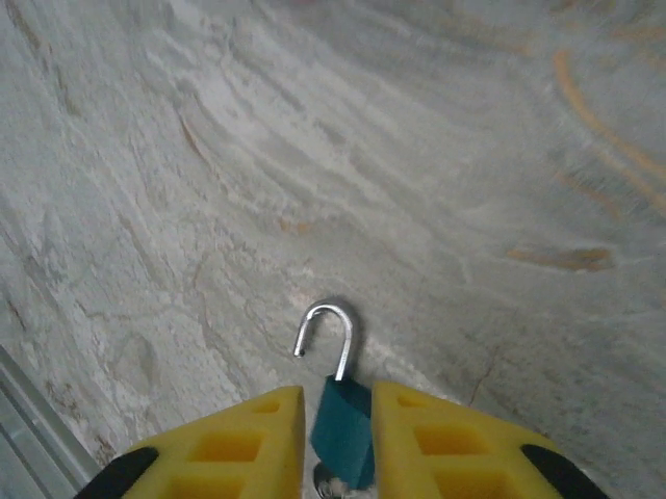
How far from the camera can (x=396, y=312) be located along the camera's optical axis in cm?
12.3

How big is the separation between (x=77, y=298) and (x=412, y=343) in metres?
0.185

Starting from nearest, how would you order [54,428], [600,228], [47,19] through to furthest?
1. [600,228]
2. [47,19]
3. [54,428]

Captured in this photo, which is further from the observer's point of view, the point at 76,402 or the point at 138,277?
the point at 76,402

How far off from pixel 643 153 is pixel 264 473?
0.102 meters

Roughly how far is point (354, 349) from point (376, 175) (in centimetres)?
5.6

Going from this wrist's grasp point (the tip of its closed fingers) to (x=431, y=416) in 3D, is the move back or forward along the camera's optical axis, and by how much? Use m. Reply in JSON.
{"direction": "back", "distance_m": 0.020}

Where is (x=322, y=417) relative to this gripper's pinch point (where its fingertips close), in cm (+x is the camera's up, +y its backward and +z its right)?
(-1.7, -3.3, -0.5)

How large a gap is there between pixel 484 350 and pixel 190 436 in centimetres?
7.8

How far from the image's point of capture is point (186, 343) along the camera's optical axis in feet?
0.563

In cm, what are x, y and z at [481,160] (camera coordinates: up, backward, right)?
(2.4, -10.8, 3.9)

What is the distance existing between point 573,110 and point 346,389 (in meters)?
0.098

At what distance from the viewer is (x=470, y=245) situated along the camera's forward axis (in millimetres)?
111

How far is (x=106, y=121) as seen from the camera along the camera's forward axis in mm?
191

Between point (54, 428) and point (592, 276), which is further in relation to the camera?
point (54, 428)

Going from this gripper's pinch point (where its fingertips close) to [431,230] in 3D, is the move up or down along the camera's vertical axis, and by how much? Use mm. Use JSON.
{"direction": "up", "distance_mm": 41}

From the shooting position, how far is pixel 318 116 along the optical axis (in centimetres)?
13.2

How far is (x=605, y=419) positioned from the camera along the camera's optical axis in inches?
3.83

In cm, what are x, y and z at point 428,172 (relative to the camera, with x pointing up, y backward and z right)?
(2.2, -11.6, 2.7)

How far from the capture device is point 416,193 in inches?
4.63

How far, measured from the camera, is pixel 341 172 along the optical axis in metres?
0.129

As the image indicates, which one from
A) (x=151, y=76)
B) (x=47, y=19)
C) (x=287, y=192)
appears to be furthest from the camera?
(x=47, y=19)

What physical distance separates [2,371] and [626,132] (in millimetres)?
348

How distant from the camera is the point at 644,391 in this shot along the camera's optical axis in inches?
3.67

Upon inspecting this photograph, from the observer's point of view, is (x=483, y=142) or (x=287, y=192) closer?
(x=483, y=142)

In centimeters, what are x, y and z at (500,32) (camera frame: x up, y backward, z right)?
(5.6, -10.4, 4.3)

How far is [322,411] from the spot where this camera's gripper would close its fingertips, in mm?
37
